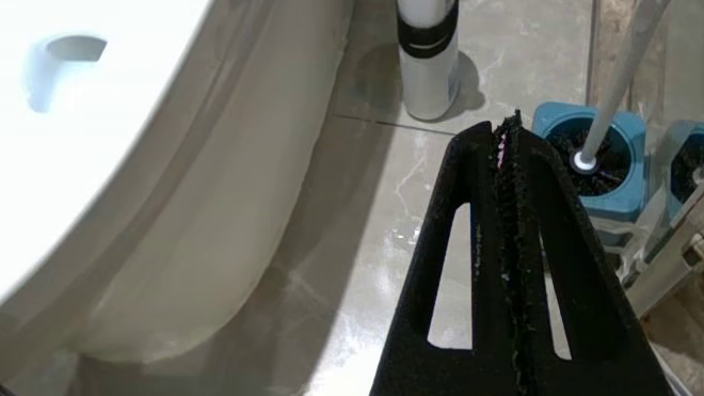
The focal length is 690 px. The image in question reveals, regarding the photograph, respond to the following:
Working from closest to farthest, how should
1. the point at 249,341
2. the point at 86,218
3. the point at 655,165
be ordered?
the point at 86,218 → the point at 655,165 → the point at 249,341

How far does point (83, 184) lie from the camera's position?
347 mm

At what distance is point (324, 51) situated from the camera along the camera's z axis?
0.791 metres

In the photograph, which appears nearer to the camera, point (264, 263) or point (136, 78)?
point (136, 78)

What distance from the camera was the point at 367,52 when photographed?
842 mm

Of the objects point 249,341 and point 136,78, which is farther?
point 249,341

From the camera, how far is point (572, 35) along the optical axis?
814 millimetres

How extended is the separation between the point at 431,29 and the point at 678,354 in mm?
381

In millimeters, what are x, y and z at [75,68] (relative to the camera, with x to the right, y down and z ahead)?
(-240, -113, 623)

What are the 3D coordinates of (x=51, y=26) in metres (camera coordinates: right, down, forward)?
(-0.251, -0.145, 0.601)

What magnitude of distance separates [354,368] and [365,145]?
25.2 centimetres

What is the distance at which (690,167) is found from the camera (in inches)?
16.88

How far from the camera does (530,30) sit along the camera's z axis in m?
0.825

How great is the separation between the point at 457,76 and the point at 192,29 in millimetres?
418

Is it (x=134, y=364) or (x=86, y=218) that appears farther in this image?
(x=134, y=364)

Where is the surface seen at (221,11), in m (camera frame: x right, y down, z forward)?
(-0.073, -0.106, 0.395)

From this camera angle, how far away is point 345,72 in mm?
835

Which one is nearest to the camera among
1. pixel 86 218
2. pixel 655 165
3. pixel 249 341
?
pixel 86 218

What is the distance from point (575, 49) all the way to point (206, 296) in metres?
0.511

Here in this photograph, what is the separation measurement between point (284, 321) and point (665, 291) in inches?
15.16

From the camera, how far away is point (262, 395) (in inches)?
27.35

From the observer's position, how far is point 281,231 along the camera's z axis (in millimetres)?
753

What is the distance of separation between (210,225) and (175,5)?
27.7cm
